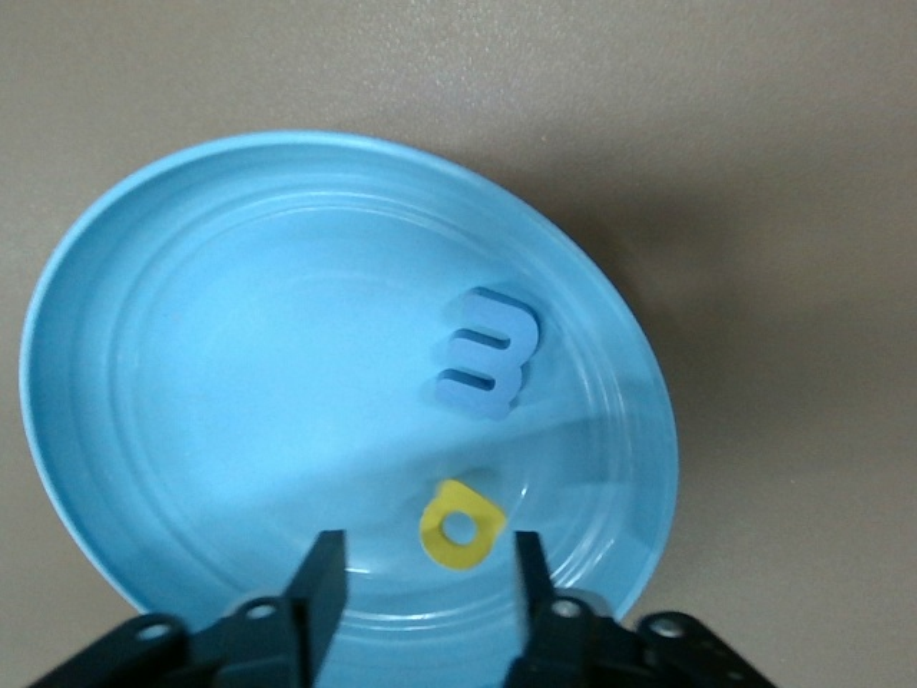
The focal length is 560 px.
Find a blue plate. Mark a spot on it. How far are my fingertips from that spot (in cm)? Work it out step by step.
Where the fingertips would meet: at (428, 560), depth ≈ 16.4 cm
Blue plate: at (172, 287), depth ≈ 16.5 cm
Forward = object depth − fingertip depth = 16.5 − 16.4 = 0.1 cm
Right of the fingertips ≈ -7.7 cm
Down from the fingertips ≈ -8.1 cm
Total distance = √(forward² + right² + down²) = √(0.1² + (-7.7)² + (-8.1)²) = 11.2 cm
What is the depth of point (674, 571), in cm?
19.3
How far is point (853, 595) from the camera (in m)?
0.188
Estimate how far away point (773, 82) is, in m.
0.136
